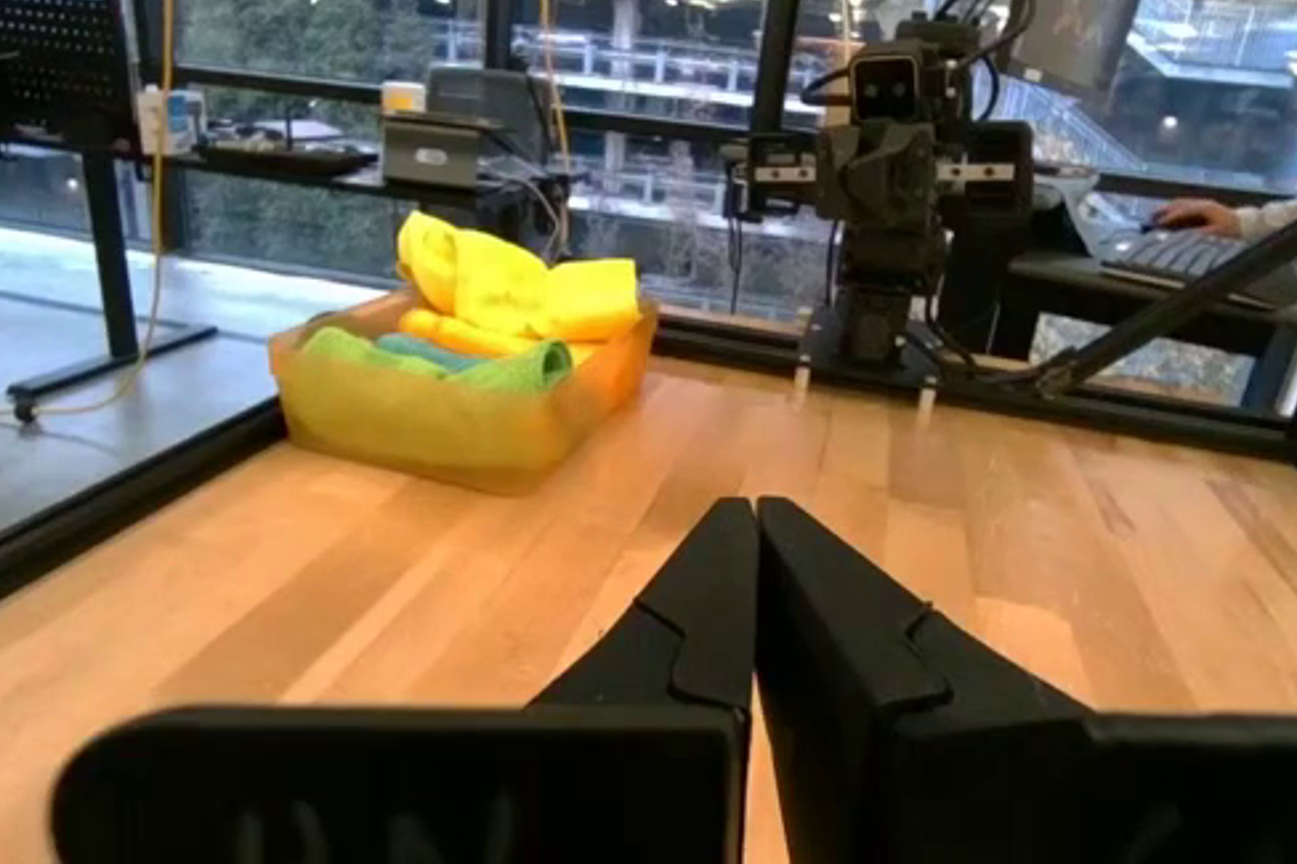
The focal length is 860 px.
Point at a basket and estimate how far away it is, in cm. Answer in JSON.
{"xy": [469, 437], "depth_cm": 50.3}
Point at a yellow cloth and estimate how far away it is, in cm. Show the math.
Position in the image: (487, 283)
Endpoints: (399, 260), (639, 315)
Apparent span = √((639 − 399)² + (315 − 260)²) = 246 px
True span ≈ 19.6 cm
Distance from the camera = focal length × true span ÷ apparent span = 860 × 19.6 ÷ 246 = 68.5 cm
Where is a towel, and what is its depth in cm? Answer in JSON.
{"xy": [397, 344], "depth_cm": 56.9}
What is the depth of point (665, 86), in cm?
328.5
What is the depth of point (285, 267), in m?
3.620
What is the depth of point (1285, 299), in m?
0.979
